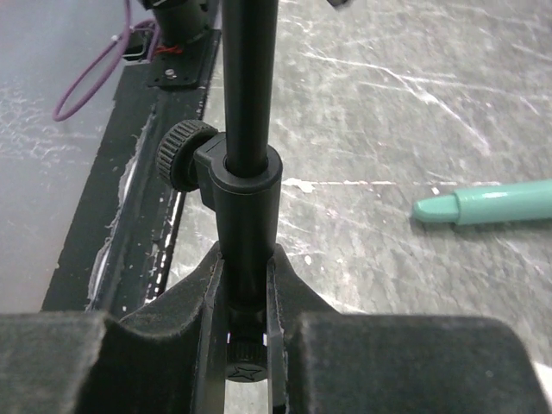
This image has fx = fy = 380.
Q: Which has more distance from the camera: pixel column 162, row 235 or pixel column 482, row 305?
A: Pixel column 162, row 235.
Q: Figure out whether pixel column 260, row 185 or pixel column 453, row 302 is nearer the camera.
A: Pixel column 260, row 185.
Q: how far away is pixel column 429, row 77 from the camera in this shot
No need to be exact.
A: Roughly 440 mm.
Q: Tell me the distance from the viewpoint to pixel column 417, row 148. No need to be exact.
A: Roughly 395 mm.
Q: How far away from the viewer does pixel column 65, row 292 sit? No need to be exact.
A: Roughly 359 mm.
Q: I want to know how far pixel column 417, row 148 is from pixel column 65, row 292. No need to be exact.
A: Roughly 385 mm.
